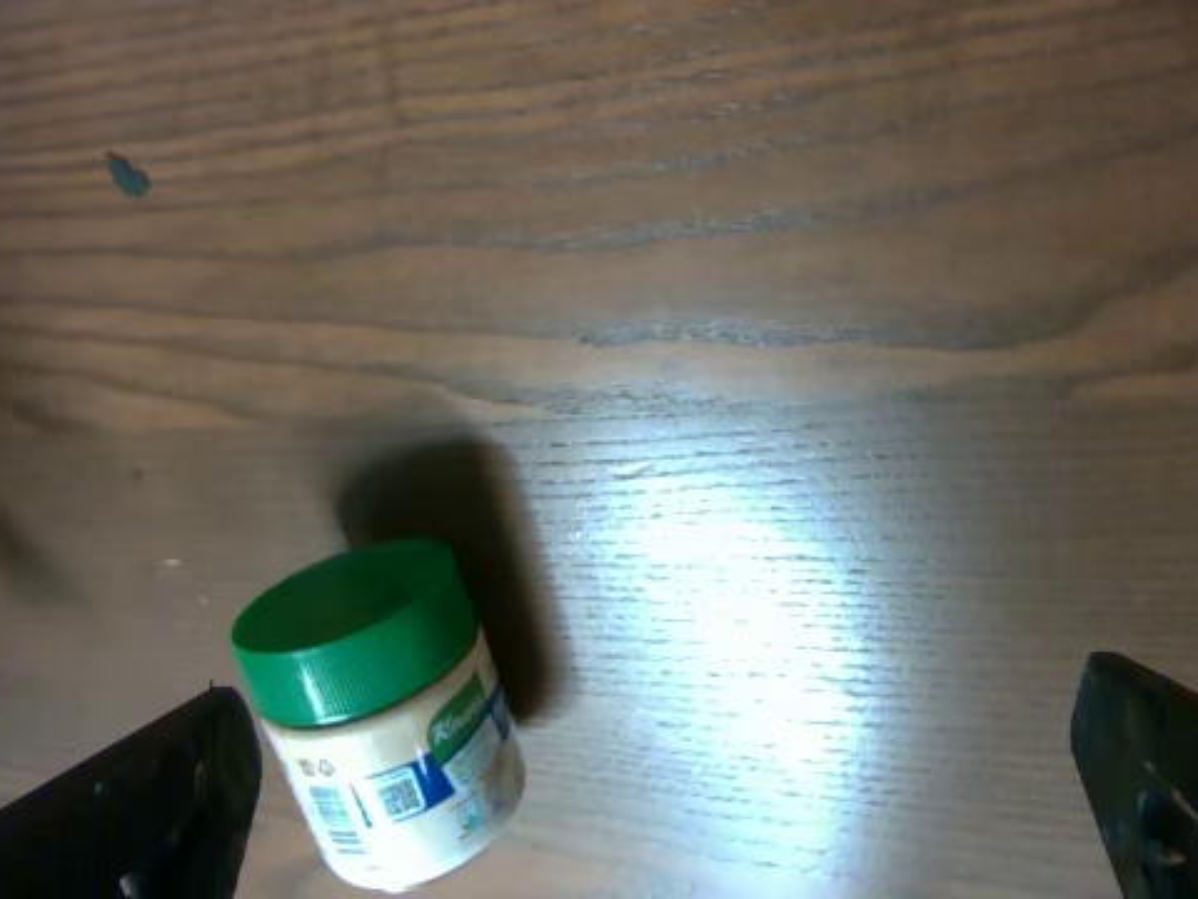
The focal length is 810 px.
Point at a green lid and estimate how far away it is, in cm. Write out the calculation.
Pixel: (360, 628)
Edge pixels: (248, 678), (462, 589)
Size in pixels = sqrt((462 - 248)**2 + (678 - 589)**2) = 232 px
Physical size ~ 5.9 cm
Depth = focal length * physical size / size in pixels = 810 * 5.9 / 232 = 20.6 cm
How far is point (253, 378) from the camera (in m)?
0.26
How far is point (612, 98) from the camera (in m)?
0.20
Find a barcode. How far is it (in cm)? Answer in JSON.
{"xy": [328, 797], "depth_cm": 21.8}
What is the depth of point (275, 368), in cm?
25.5
